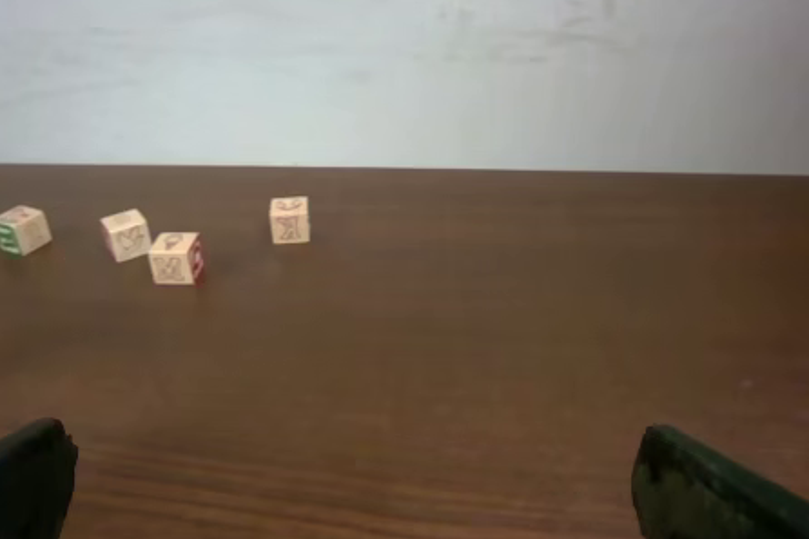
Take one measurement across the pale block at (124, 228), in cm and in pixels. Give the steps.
Physical size ≈ 3.9 cm
Endpoints: (120, 213), (134, 258)
Size in the image = √((134 − 120)² + (258 − 213)²) = 47 px
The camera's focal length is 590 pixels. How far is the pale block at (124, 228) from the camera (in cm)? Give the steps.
Distance = focal length × physical size ÷ size in the image = 590 × 3.9 ÷ 47 = 49.0 cm
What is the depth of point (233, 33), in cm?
58.0
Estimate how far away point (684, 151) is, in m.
0.580
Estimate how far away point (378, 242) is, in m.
0.493
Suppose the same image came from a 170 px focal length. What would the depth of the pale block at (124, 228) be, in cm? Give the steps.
Distance = focal length × physical size ÷ size in the image = 170 × 3.9 ÷ 47 = 14.1 cm
